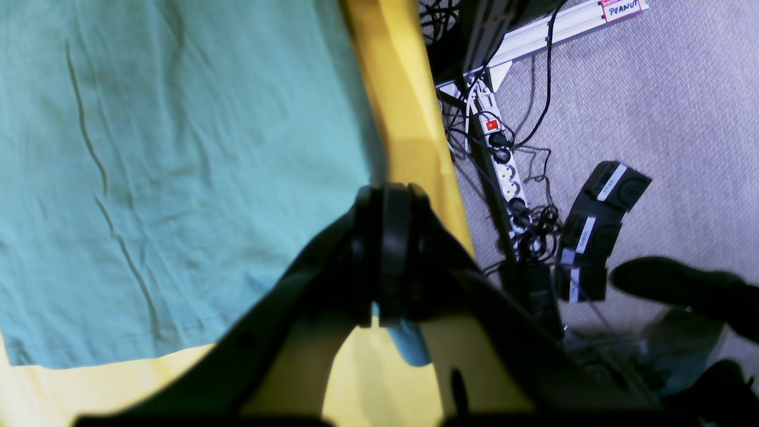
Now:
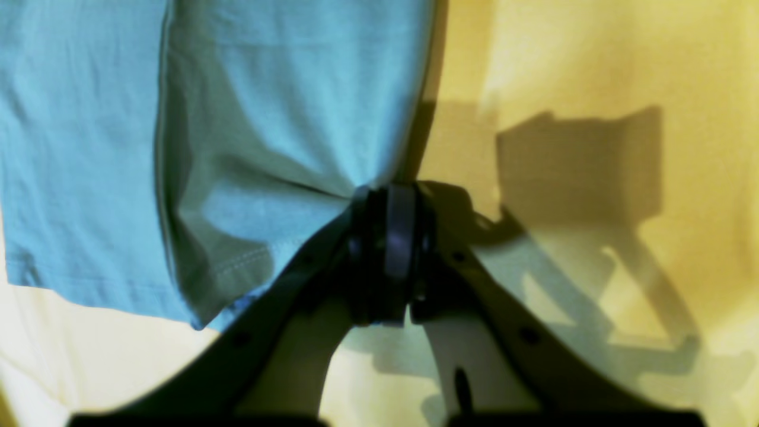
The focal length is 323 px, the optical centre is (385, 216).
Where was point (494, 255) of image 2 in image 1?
hidden
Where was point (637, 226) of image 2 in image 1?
hidden
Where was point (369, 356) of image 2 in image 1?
hidden
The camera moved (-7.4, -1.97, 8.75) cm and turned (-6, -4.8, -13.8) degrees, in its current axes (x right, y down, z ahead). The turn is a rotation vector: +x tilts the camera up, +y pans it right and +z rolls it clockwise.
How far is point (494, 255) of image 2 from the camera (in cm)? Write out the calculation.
In image 1: hidden, so can't triangulate
Estimated depth ≈ 12.0 cm
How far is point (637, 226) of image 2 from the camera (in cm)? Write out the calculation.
In image 1: hidden, so can't triangulate
Estimated depth ≈ 10.2 cm
